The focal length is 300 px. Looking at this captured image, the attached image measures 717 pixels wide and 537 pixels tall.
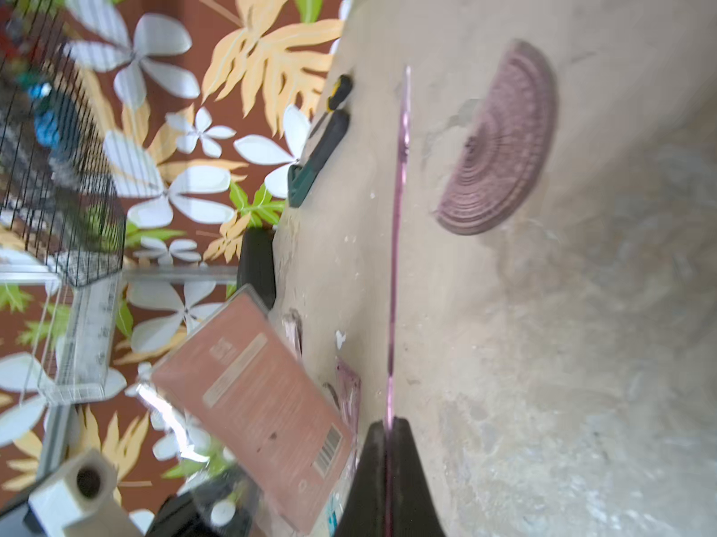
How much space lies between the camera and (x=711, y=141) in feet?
0.28

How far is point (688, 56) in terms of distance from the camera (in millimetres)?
91

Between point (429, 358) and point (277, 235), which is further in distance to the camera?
point (277, 235)

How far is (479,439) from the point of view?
0.17m

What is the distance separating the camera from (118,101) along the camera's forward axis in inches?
18.39

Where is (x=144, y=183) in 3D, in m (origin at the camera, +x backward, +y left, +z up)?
(-0.611, 0.405, 0.151)

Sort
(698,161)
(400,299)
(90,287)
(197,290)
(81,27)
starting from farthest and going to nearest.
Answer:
(197,290) > (90,287) > (81,27) > (400,299) > (698,161)

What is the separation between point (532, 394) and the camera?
139mm

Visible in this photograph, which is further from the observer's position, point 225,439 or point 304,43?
point 304,43

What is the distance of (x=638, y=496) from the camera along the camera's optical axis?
0.333 feet

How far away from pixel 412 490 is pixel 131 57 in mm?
557

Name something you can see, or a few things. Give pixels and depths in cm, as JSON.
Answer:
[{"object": "ruler-set pouch", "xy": [253, 399], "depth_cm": 21.3}, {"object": "set square", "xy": [397, 242], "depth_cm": 25.0}]

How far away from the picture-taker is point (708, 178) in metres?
0.09

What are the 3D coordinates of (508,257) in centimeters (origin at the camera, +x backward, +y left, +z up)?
(-15.3, -7.9, 0.5)

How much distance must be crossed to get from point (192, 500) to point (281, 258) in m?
0.49

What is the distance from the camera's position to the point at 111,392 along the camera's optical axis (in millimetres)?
750

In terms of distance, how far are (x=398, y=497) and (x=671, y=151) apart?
13.3 centimetres

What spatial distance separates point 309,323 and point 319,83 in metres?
0.35
